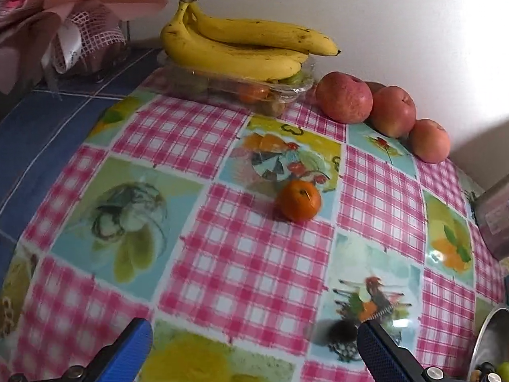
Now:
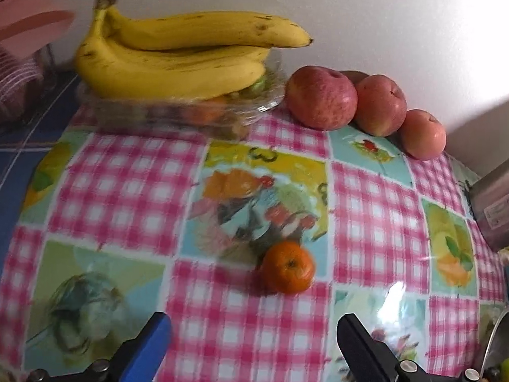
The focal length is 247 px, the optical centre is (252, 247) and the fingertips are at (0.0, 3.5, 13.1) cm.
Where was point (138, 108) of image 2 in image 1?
[202, 77]
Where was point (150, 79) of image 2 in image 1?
[216, 57]
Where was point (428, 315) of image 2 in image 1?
[422, 283]
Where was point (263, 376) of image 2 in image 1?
[266, 285]
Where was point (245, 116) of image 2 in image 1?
[282, 95]
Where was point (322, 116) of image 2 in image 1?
[342, 109]
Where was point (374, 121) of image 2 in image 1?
[386, 121]
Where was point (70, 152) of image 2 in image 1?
[139, 103]
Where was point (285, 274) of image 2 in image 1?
[297, 197]
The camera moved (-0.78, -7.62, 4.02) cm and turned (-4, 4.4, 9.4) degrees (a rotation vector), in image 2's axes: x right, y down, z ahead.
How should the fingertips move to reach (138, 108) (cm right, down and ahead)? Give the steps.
Same point in image 1: (202, 77)
Lens distortion: too large to triangulate
Depth ≈ 17.3 cm
Right of the camera ≈ -10.0 cm
Down from the camera ≈ -12.1 cm
From the fingertips = (right, down, depth) - fingertips = (-10.0, -12.1, 17.3) - (0.0, 3.5, 13.1) = (-10.0, -15.6, 4.2) cm
Between the fingers? no
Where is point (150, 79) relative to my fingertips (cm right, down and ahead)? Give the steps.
Same point in image 1: (216, 57)
Lens distortion: too large to triangulate
Depth ≈ 14.9 cm
Right of the camera ≈ -8.1 cm
Down from the camera ≈ -13.3 cm
From the fingertips = (right, down, depth) - fingertips = (-8.1, -13.3, 14.9) - (0.0, 3.5, 13.1) = (-8.1, -16.8, 1.8) cm
Between the fingers? no
